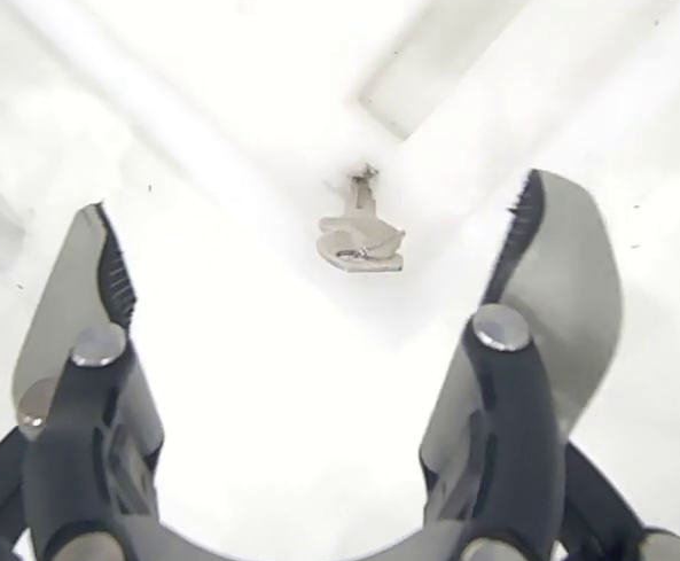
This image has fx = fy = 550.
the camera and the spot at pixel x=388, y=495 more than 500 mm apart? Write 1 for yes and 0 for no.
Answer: 0
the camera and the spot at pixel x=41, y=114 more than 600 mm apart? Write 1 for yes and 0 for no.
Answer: 0
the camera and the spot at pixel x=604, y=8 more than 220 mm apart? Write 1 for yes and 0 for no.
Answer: 0
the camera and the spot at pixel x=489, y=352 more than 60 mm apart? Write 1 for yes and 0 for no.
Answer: 1
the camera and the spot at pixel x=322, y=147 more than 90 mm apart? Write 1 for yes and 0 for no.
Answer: 1
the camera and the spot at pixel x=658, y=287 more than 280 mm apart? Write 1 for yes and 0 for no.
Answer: 0
